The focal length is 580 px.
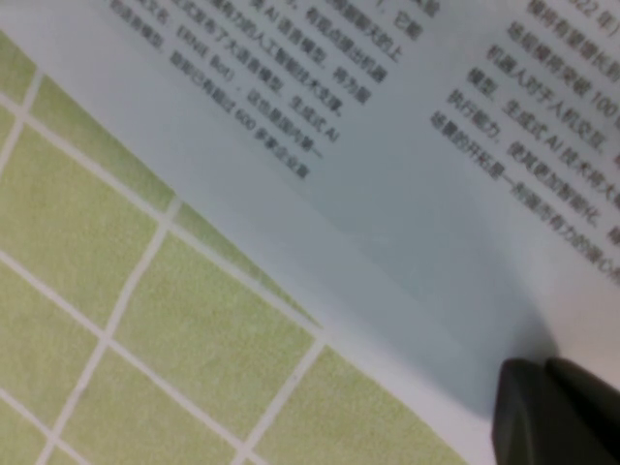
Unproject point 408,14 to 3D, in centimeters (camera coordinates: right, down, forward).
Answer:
(2.1, -4.8, 11.9)

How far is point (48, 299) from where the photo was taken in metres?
0.166

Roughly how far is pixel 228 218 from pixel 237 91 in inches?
1.19

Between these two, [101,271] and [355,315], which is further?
[101,271]

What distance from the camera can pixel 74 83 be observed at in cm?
14.9

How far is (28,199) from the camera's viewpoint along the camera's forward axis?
16.1cm

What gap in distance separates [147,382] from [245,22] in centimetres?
9.7

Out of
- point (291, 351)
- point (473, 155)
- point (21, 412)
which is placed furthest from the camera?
point (21, 412)

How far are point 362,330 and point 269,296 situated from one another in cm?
2.5

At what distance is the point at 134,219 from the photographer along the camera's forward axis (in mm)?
152

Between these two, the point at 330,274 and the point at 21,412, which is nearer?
the point at 330,274

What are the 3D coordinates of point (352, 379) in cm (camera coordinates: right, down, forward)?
(1.1, 3.2, 14.2)

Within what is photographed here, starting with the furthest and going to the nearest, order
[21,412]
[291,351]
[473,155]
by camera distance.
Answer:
1. [21,412]
2. [291,351]
3. [473,155]

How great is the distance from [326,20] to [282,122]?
0.077 feet

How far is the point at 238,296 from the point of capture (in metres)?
0.147

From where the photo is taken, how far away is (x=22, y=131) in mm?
157

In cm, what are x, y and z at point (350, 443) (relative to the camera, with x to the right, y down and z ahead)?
(1.1, 4.9, 14.6)

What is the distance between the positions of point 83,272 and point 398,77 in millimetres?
98

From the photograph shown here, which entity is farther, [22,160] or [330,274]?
[22,160]

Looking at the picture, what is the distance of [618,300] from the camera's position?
11.6cm

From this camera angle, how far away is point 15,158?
160 millimetres

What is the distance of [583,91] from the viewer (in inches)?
4.41

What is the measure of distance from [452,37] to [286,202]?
0.050 metres
